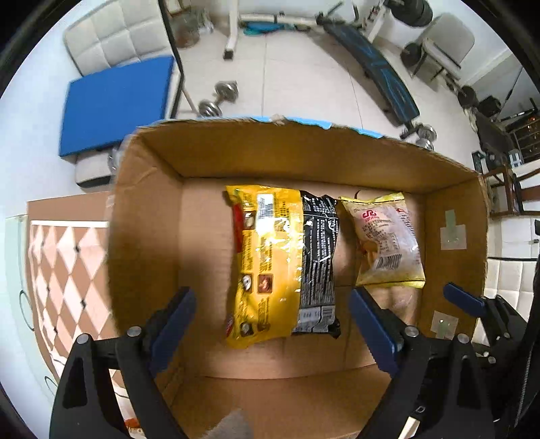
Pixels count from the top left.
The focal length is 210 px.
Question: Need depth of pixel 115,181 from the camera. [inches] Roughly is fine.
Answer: About 4 in

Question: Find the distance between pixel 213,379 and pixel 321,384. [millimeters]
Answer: About 126 mm

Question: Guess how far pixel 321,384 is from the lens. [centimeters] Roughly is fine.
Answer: About 19 cm

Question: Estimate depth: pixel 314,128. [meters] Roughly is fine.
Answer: About 0.11 m

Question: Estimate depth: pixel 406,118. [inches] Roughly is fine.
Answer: About 38 in

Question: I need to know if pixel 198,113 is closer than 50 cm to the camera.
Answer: No

